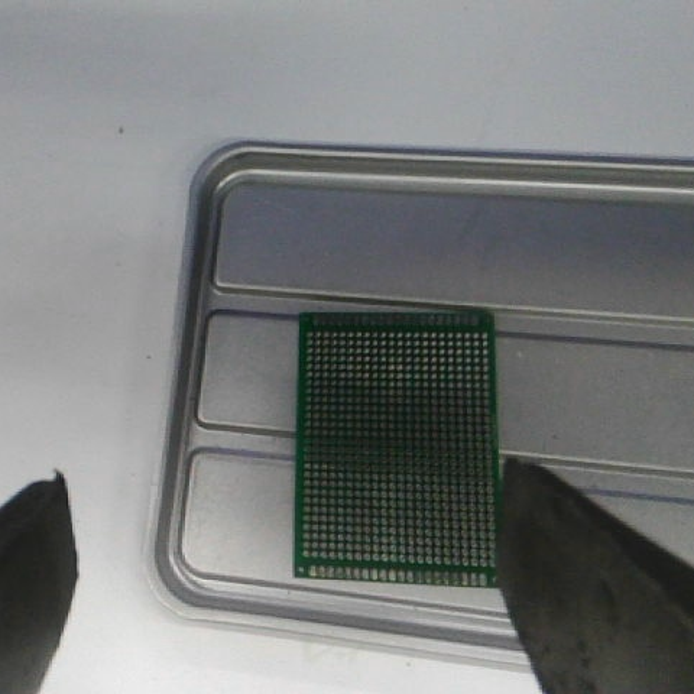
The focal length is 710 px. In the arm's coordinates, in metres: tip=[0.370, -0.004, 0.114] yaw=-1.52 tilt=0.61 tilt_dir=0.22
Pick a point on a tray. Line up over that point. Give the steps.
Tray: pixel (602, 260)
Spot straight below the gripper: (328, 515)
Error right in the picture: about 0.087 m
Error up in the picture: about 0.076 m
Picture right, in the arm's axes = (cos(yaw), sin(yaw)) = (cos(-1.52), sin(-1.52)) = (0.051, -0.999)
Picture up, in the arm's axes = (-sin(yaw), cos(yaw)) = (0.999, 0.051)
Move = error right * picture right + error up * picture up = 0.087 * (0.051, -0.999) + 0.076 * (0.999, 0.051) = (0.080, -0.083) m
New position = tip + move = (0.370, -0.004) + (0.080, -0.083) = (0.450, -0.087) m
Length of the move = sqrt(0.080^2 + (-0.083)^2) = 0.115 m
Already lined up (within 0.02 m)? 0.115 >= 0.02, so no
